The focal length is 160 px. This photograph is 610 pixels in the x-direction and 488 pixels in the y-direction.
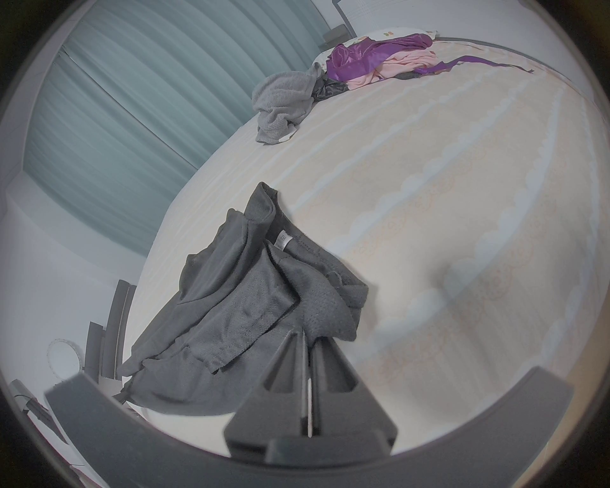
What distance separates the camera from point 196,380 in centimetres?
12.9

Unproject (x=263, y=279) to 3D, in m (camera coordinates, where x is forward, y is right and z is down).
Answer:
(0.134, -0.034, 0.029)

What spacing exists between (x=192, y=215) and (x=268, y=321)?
46.5 centimetres

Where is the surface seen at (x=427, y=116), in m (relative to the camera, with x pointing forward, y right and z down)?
(0.138, 0.149, -0.155)

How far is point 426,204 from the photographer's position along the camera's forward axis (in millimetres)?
105

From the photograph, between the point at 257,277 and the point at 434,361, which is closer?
the point at 434,361

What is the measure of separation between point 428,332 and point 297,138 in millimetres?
333

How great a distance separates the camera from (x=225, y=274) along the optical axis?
0.157 metres

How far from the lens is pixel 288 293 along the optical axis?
0.394 feet

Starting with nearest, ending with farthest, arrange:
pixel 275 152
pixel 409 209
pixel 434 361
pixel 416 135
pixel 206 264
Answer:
1. pixel 434 361
2. pixel 409 209
3. pixel 416 135
4. pixel 206 264
5. pixel 275 152

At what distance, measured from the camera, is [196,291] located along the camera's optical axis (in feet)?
0.599

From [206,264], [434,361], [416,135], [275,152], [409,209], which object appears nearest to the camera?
[434,361]

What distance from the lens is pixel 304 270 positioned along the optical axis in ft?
0.383

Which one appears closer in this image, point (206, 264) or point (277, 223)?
point (277, 223)

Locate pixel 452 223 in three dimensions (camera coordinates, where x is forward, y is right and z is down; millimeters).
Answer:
(89, 101, -14)

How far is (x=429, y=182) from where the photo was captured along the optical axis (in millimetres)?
110

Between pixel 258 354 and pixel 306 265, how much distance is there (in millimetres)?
83

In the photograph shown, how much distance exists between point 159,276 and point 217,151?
932 mm

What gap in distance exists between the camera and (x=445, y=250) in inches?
3.38

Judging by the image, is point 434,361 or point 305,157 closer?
point 434,361

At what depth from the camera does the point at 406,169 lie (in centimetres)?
12.7

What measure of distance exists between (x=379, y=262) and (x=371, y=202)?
2.13 inches

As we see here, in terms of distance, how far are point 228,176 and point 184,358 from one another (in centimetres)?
41.1
